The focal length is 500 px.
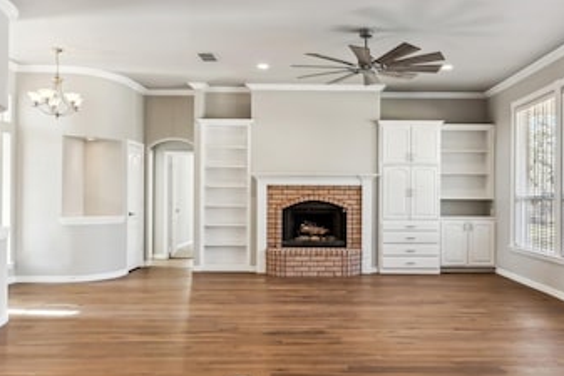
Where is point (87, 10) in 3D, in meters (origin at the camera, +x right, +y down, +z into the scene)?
(-1.86, -1.71, 5.03)

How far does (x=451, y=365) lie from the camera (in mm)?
3504

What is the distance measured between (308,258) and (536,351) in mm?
4104

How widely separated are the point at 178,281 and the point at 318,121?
3.22 meters

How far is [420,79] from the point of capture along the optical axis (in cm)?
755

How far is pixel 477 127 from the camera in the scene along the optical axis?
8098 millimetres

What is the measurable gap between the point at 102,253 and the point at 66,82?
245cm

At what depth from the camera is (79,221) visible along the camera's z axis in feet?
23.6

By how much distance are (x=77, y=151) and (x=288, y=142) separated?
10.2 ft

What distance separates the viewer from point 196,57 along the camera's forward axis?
6587 mm

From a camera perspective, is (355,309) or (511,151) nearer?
(355,309)

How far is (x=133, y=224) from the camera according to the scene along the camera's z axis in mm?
8372

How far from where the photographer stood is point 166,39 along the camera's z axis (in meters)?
5.84

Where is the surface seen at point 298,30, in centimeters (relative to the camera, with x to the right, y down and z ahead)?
(19, -168, 540)

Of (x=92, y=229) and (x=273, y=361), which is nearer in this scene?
(x=273, y=361)

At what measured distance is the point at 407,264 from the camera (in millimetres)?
7739

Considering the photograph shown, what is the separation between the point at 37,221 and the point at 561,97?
690 centimetres

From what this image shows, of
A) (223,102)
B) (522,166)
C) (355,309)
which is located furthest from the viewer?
(223,102)

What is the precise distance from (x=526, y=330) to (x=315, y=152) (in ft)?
14.2

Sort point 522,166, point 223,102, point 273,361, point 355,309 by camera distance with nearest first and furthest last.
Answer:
point 273,361 < point 355,309 < point 522,166 < point 223,102

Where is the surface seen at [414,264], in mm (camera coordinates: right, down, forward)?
(2084, 1205, 7731)

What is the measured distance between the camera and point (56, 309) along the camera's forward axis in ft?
17.8
